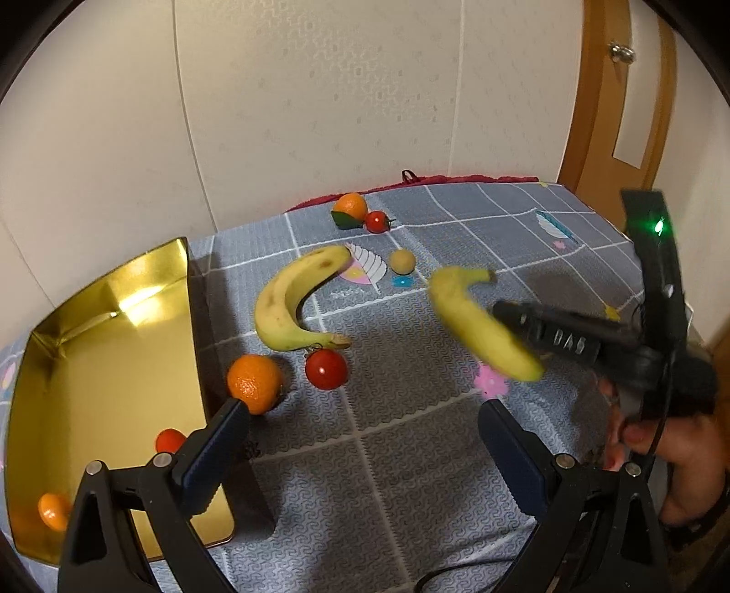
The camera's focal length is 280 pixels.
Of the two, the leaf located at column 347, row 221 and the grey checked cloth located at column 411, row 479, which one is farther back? leaf
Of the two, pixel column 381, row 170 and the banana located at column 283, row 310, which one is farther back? pixel column 381, row 170
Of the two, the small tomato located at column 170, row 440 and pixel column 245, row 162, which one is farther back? pixel column 245, row 162
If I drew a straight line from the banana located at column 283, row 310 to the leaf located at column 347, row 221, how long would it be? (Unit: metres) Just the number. 0.159
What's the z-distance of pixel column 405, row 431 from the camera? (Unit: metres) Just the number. 0.172
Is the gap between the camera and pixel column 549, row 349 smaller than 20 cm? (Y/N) Y
